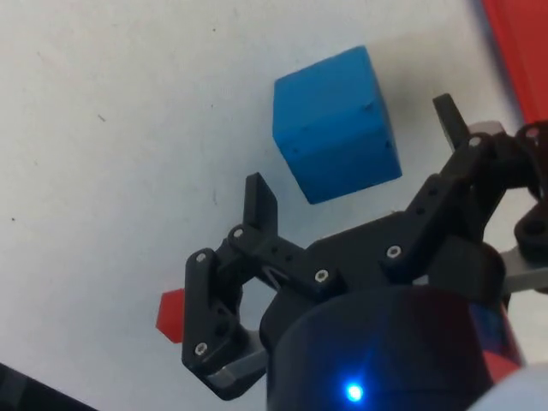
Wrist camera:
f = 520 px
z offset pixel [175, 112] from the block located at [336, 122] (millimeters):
57
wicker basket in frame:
NO
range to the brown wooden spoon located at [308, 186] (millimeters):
not in view
